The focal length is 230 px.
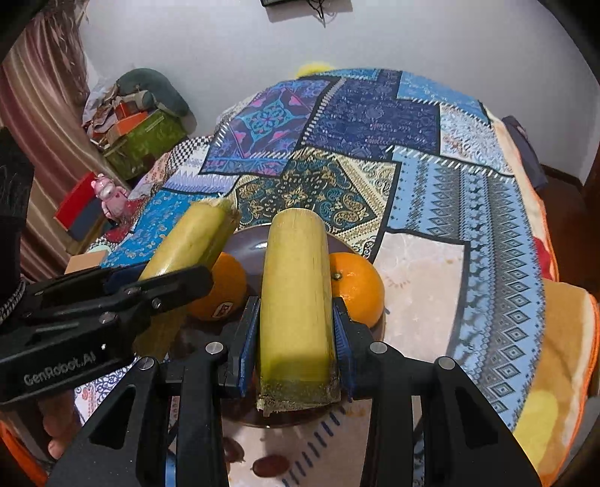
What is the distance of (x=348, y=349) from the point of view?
0.254ft

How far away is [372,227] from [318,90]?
319 mm

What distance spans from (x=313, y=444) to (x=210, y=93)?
159.9 centimetres

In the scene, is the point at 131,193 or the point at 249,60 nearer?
the point at 131,193

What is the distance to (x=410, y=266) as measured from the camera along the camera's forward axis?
0.196m

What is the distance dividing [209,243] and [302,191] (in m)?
0.180

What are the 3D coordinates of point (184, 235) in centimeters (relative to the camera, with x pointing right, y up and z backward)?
(-6.3, 0.7, -12.4)

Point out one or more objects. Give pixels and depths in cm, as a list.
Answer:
- plate (251,244): 23.8 cm

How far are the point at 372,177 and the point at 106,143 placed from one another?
163.8 centimetres

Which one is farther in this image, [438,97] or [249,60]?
[249,60]

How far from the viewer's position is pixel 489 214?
0.617ft

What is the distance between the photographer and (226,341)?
81mm

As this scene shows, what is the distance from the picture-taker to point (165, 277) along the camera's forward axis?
3.90 inches

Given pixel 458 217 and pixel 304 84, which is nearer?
pixel 458 217

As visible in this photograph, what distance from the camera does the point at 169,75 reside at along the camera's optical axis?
1.031m

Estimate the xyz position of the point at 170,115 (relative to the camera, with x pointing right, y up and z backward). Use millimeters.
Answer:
(-827, 896, -1208)

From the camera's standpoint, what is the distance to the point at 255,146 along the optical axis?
38.1cm

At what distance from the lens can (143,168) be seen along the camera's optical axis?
117.1cm
